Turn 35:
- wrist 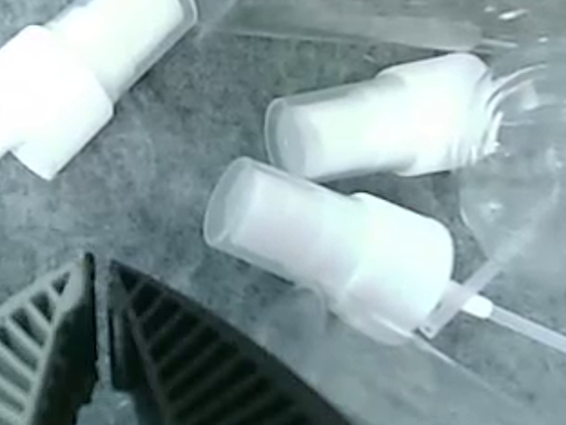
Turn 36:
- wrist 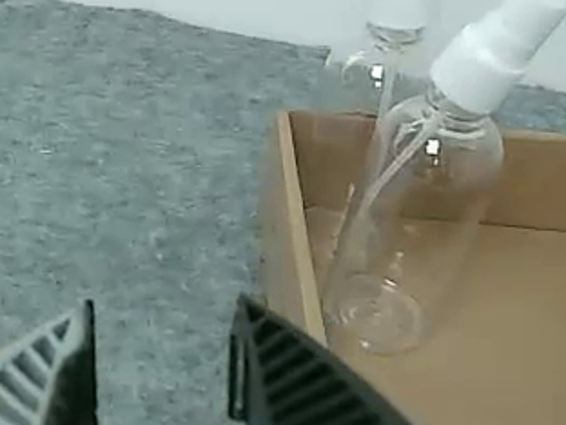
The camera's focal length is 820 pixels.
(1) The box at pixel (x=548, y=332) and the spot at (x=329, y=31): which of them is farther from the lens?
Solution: spot at (x=329, y=31)
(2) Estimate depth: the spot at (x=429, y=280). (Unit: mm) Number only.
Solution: 280
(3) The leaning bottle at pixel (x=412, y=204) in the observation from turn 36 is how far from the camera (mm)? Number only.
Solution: 257
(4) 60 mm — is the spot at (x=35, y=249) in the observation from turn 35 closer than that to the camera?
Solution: No.
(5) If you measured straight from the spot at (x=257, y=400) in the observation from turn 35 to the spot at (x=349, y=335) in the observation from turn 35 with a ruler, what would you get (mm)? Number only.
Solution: 69
